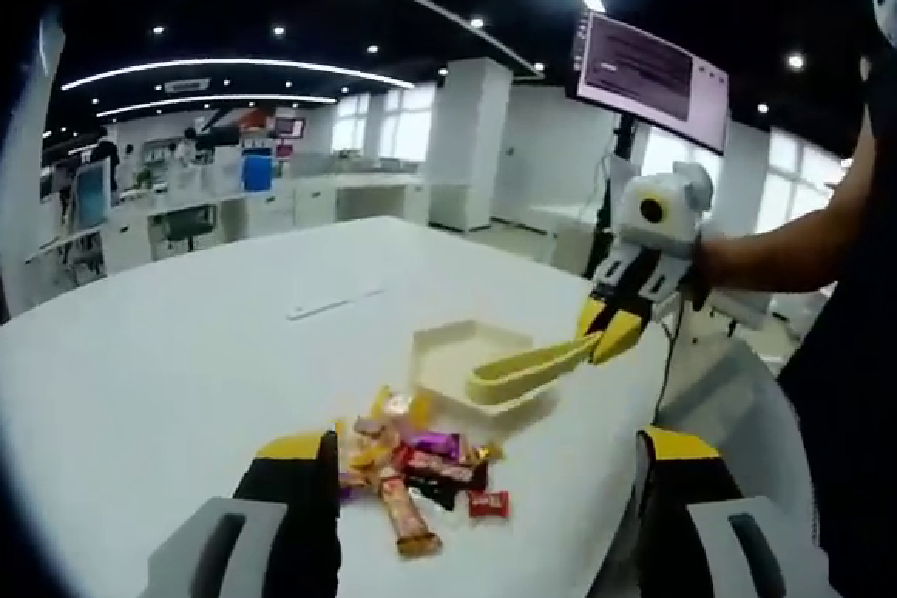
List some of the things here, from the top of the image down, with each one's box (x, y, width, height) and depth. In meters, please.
- computer monitor: [568, 12, 161, 143]; 0.761 m
- computer monitor: [275, 117, 31, 22]; 3.878 m
- blue box: [241, 155, 32, 37]; 1.865 m
- white cabinet: [403, 184, 26, 40]; 3.183 m
- white cabinet: [293, 185, 44, 44]; 2.249 m
- white cabinet: [245, 190, 50, 48]; 1.938 m
- beige hexagonal tray: [411, 320, 142, 100]; 0.486 m
- wrapped candy bar: [369, 386, 62, 45]; 0.345 m
- wrapped candy bar: [354, 417, 30, 20]; 0.326 m
- purple wrapped candy: [409, 431, 53, 31]; 0.318 m
- wrapped candy bar: [463, 442, 42, 23]; 0.325 m
- wrapped candy bar: [392, 445, 96, 46]; 0.288 m
- wrapped candy bar: [380, 470, 62, 88]; 0.212 m
- wrapped candy bar: [340, 470, 32, 31]; 0.243 m
- wrapped candy bar: [404, 476, 55, 35]; 0.268 m
- wrapped candy bar: [468, 491, 41, 28]; 0.255 m

